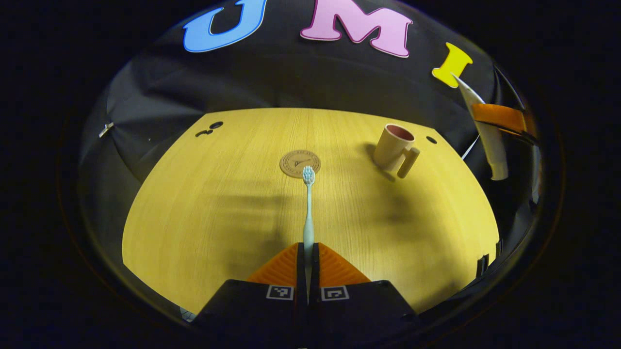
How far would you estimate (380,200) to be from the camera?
0.28 metres

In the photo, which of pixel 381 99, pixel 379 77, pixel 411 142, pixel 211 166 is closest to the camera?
pixel 411 142

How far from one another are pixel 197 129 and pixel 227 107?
0.15m

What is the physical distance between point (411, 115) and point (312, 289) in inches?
28.23

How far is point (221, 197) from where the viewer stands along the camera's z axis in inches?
10.22

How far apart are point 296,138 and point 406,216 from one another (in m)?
0.34

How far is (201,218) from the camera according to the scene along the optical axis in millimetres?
222

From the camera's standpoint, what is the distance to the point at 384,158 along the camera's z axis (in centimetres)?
32.5

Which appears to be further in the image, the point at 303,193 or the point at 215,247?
the point at 303,193

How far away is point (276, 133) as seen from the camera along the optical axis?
0.42m

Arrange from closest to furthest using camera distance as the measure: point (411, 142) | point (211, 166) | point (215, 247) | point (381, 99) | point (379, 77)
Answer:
1. point (215, 247)
2. point (411, 142)
3. point (211, 166)
4. point (379, 77)
5. point (381, 99)

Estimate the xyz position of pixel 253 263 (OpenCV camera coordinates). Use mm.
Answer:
(-82, 140, 186)

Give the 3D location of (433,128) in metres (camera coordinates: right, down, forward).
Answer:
(0.607, -0.282, 0.539)

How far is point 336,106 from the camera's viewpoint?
0.52 meters

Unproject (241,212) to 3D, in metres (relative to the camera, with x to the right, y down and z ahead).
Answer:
(-0.117, 0.064, 0.244)

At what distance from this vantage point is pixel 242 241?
8.19 inches

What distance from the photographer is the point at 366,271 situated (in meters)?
0.18

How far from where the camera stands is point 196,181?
0.907 feet

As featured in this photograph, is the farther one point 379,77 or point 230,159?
point 379,77

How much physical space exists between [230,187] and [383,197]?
0.30 metres

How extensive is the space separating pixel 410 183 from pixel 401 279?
0.810 feet

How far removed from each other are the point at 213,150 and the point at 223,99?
0.896ft
